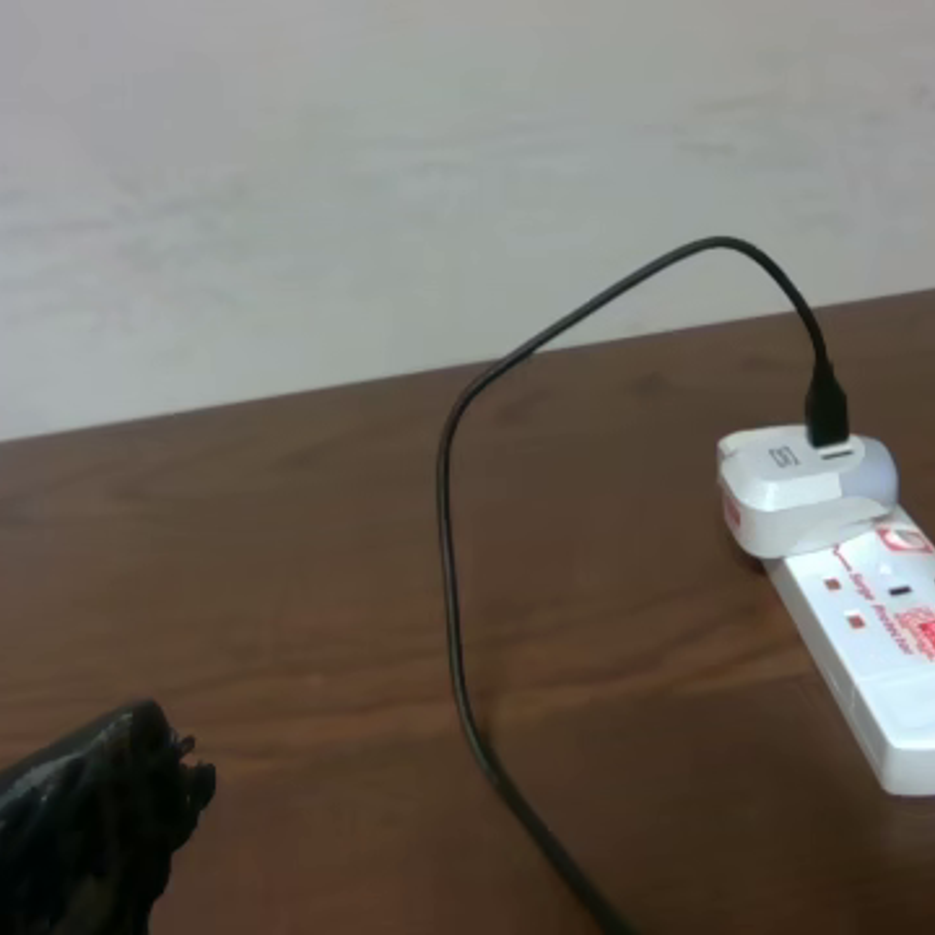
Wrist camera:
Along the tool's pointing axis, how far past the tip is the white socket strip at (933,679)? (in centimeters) Something like 15.4 centimeters.
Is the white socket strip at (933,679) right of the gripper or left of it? I'm going with right.
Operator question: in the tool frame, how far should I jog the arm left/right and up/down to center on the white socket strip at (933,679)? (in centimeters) Move 11.6 centimeters right and 11.0 centimeters down.
